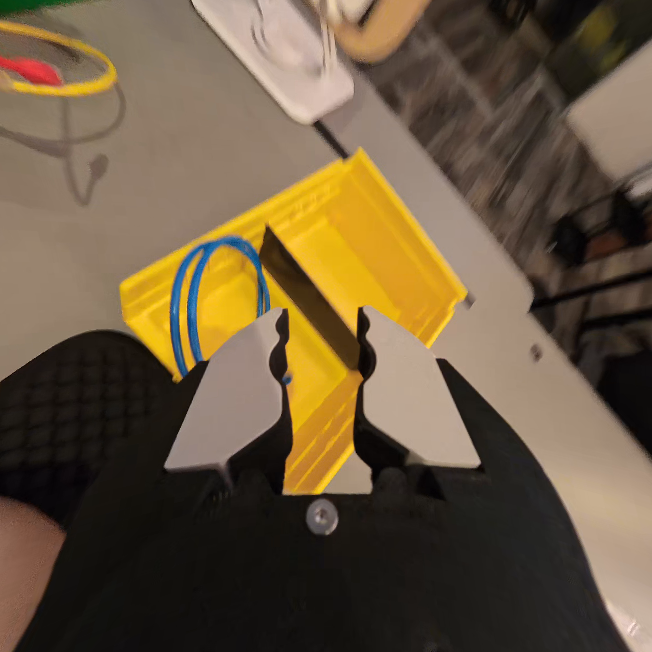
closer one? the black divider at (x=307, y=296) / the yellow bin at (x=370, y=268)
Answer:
the black divider
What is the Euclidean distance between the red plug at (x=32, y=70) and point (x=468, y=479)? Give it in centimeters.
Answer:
around 31.8 cm
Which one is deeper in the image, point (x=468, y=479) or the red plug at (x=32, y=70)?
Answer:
the red plug at (x=32, y=70)
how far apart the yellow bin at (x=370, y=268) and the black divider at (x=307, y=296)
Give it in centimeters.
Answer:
around 13.7 cm
